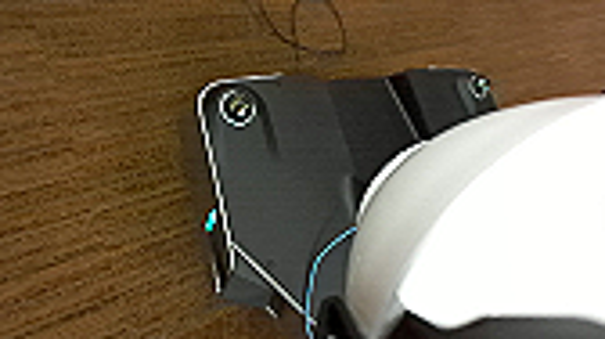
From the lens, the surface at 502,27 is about 1299 millimeters away.
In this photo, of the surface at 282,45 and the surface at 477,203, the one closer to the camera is the surface at 477,203.
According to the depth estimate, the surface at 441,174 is 180 millimeters from the camera.
